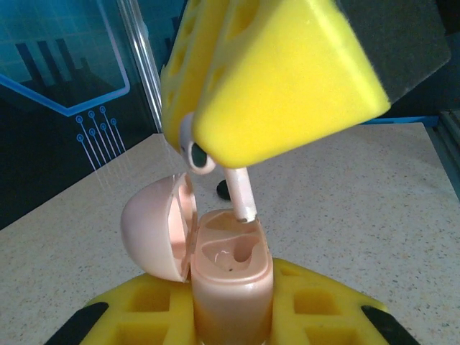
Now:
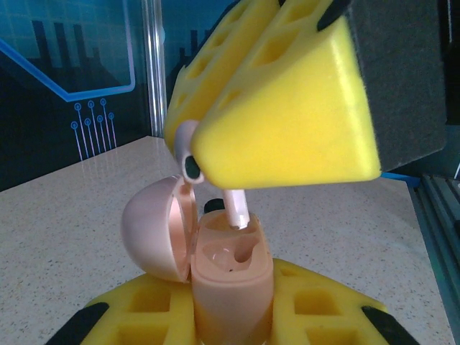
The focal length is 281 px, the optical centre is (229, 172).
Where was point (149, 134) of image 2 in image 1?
[155, 131]
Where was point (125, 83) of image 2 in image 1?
[120, 86]
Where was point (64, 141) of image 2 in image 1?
[74, 155]
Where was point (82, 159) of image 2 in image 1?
[95, 169]
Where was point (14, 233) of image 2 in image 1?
[45, 249]
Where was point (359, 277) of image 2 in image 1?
[382, 227]
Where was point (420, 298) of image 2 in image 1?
[450, 236]
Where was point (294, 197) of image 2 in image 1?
[306, 161]
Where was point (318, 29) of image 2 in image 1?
moved
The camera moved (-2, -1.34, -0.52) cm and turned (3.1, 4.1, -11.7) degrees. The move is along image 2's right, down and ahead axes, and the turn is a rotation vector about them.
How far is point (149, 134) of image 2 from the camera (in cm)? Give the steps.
Match in image 1: (155, 131)
Lens distortion: small
Corrected for the turn = (155, 131) rotated by (-3.1, -4.1, 11.7) degrees = (142, 129)
Parallax in x = 142 − 149 = -7 px, too small to triangulate
Depth by eye ≈ 87.9 cm
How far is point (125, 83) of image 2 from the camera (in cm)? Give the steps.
Match in image 1: (120, 86)
Lens distortion: small
Corrected for the turn = (120, 86) rotated by (-3.1, -4.1, 11.7) degrees = (117, 78)
Parallax in x = 117 − 125 = -8 px, too small to triangulate
Depth by eye ≈ 75.1 cm
